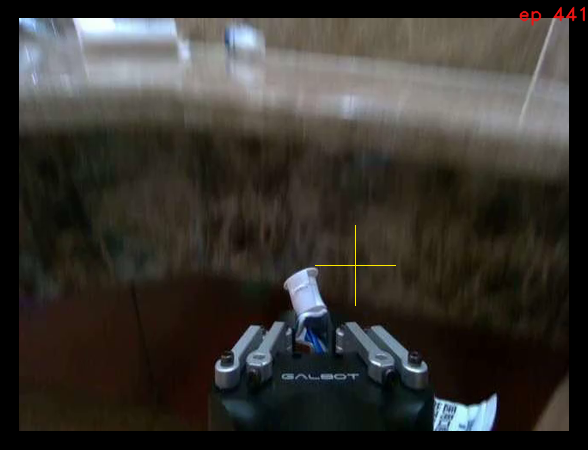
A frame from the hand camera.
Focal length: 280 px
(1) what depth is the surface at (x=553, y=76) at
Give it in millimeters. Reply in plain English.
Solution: The camera sees the surface at (x=553, y=76) at a depth of 511 millimetres.
